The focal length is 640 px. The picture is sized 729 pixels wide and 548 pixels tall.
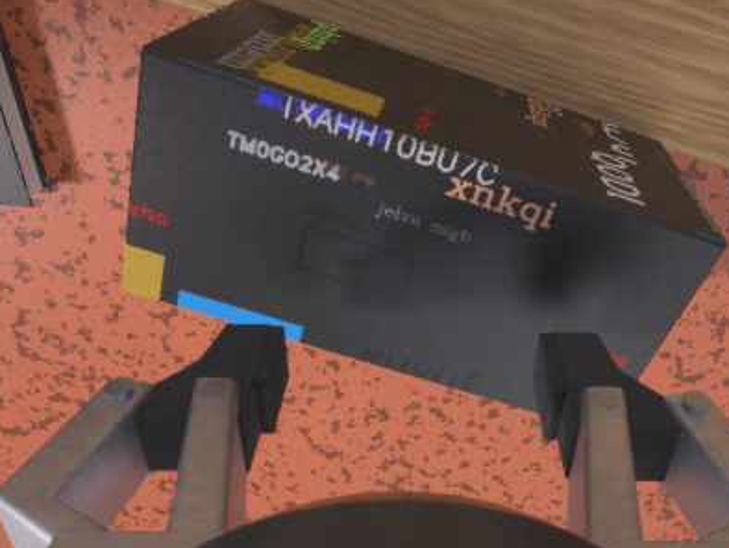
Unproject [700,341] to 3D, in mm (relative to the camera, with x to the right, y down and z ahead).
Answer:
(111, 22, 201)

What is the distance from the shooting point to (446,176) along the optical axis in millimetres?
121

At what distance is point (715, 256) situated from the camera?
121mm

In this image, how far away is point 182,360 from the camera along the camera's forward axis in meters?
0.241

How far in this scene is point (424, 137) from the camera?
0.121 meters

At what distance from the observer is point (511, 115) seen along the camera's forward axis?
0.148 meters

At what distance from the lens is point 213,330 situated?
0.231 m

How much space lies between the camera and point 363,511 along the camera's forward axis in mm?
60

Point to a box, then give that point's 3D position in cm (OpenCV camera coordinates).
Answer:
(398, 206), at (0.7, -1.3, 12.7)

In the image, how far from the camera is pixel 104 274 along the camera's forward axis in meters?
0.225
